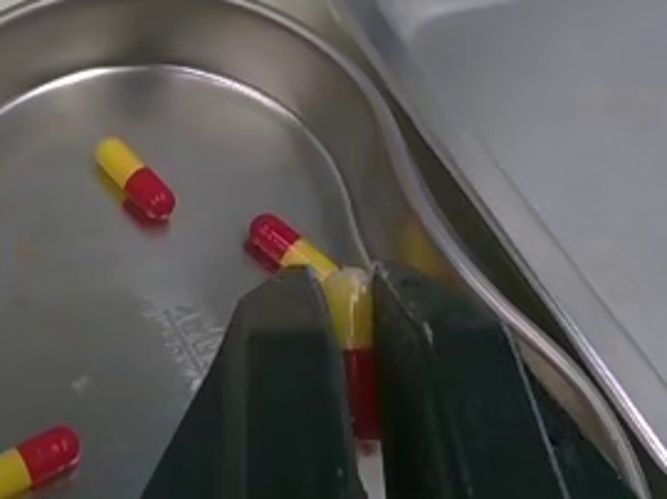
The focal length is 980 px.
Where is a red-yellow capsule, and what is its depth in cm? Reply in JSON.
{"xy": [347, 290], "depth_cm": 10.0}
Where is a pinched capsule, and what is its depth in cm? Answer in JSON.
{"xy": [149, 196], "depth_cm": 20.1}
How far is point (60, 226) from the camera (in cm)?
19.5
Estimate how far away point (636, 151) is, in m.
0.25
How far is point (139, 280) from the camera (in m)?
0.19
